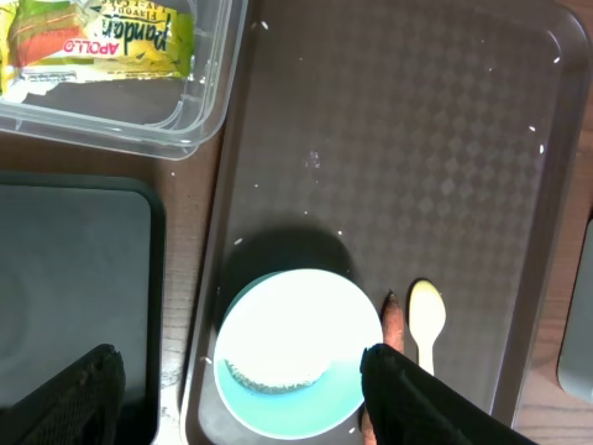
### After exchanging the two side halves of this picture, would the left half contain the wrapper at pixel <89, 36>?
No

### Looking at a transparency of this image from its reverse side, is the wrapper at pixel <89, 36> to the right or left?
Right

